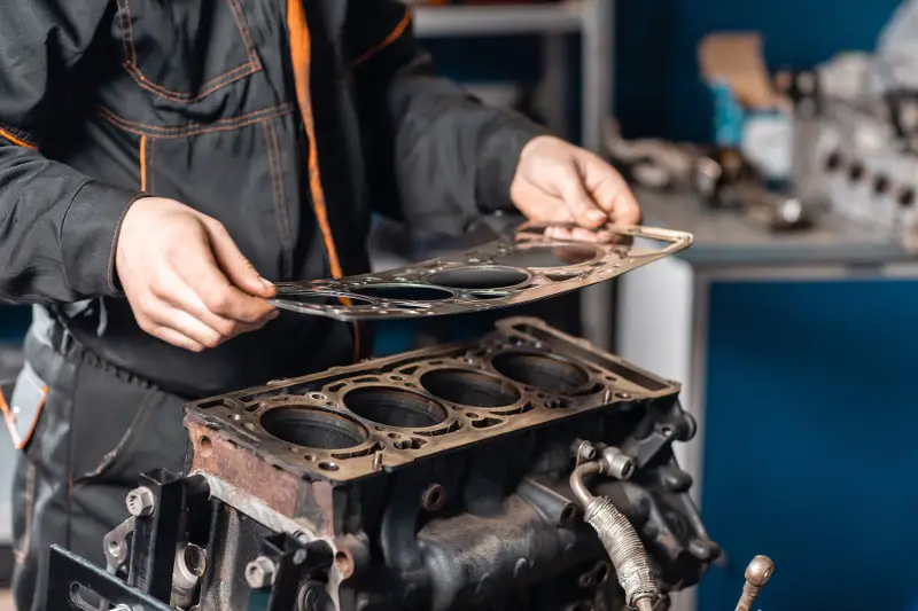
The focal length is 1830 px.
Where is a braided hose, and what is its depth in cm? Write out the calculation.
Position in the image: (617, 541)
Edge pixels: (578, 467), (652, 608)
Size in pixels = sqrt((652 - 578)^2 + (608 - 467)^2) = 159 px
Actual size ≈ 12.0 cm
Distance = focal length * actual size / size in pixels = 1830 * 12.0 / 159 = 138.1 cm
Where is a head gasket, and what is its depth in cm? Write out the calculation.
Position in the image: (487, 275)
Edge pixels: (277, 306), (690, 241)
Size in pixels = sqrt((690 - 277)^2 + (306 - 241)^2) = 418 px
Actual size ≈ 34.0 cm
Distance = focal length * actual size / size in pixels = 1830 * 34.0 / 418 = 148.9 cm
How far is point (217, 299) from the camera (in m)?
1.352
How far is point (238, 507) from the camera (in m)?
1.356
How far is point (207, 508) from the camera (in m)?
1.372
